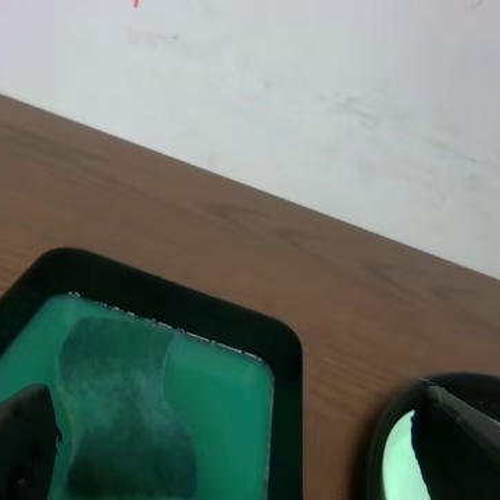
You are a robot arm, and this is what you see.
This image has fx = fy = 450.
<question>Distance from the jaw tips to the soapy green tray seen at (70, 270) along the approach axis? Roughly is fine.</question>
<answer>~21 cm</answer>
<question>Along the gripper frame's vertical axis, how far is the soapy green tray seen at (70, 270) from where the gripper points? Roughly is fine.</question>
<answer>Down 8 cm</answer>
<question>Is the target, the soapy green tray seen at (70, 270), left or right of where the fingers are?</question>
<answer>Left</answer>
